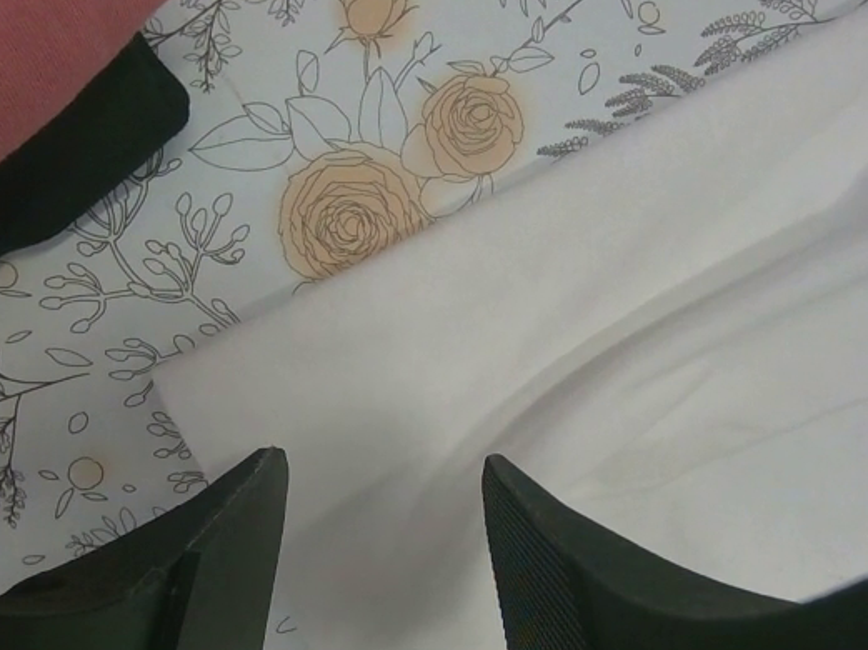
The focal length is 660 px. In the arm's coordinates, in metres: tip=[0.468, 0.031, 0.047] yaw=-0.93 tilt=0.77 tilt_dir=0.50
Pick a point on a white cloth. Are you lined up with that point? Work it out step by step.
White cloth: at (682, 324)
Where the gripper would land if lowered vertically: (366, 440)
Offset right in the picture ≈ 0.091 m
Offset up in the picture ≈ 0.032 m
Picture right, in the arm's axes = (cos(yaw), sin(yaw)) = (cos(-0.93), sin(-0.93)) = (0.598, -0.802)
Picture up, in the arm's axes = (-sin(yaw), cos(yaw)) = (0.802, 0.598)
Move = offset right × picture right + offset up × picture up = 0.091 × (0.598, -0.802) + 0.032 × (0.802, 0.598) = (0.080, -0.054) m
Goal = tip + move = (0.468, 0.031) + (0.080, -0.054) = (0.548, -0.023) m
Distance to move = √(0.080² + (-0.054)²) = 0.097 m
Lined up (within 0.02 m)? 0.097 ≥ 0.02, so no
